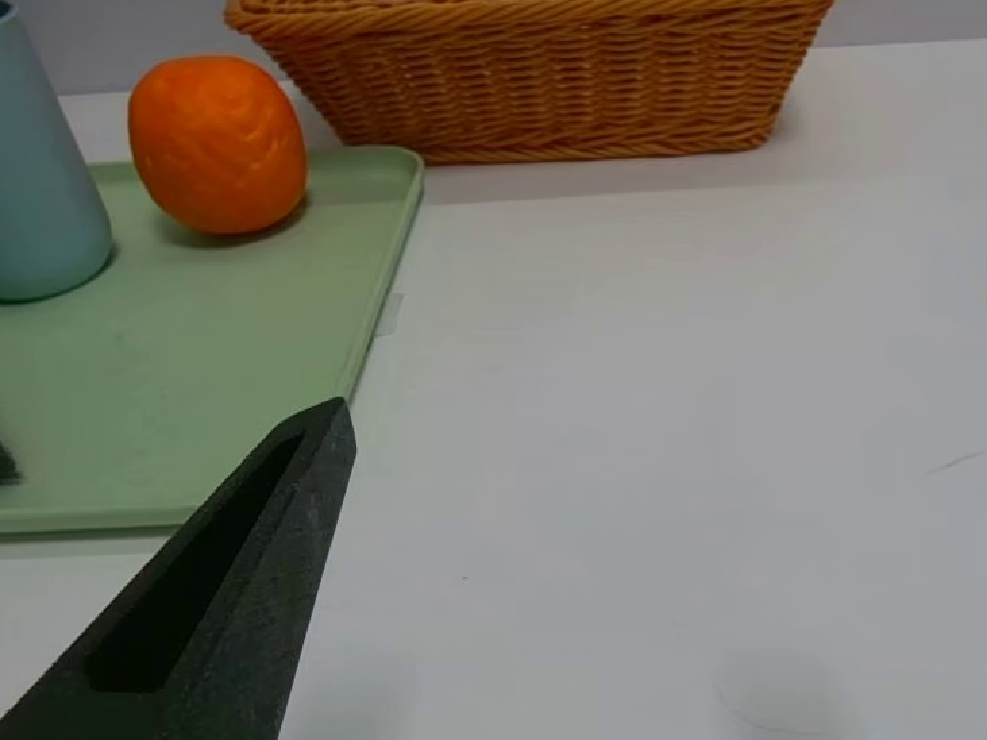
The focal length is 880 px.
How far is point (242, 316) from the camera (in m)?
0.351
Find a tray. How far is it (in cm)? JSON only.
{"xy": [184, 350], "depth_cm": 33.7}
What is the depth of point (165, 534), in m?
0.266
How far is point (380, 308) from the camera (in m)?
0.345
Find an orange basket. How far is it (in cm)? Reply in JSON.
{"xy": [542, 58], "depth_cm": 40.5}
